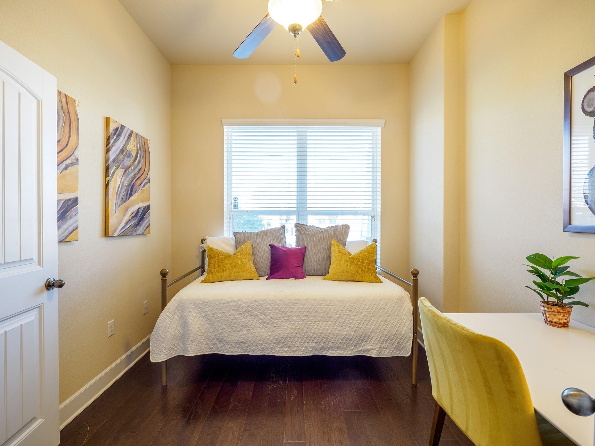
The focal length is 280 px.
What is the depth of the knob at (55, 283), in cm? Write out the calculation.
Opposite edges: (44, 283), (65, 283)
Physical size ≈ 10.8 cm
Apparent size = 65 - 44 = 21 px
Depth = focal length * physical size / apparent size = 280 * 10.8 / 21 = 144.0 cm
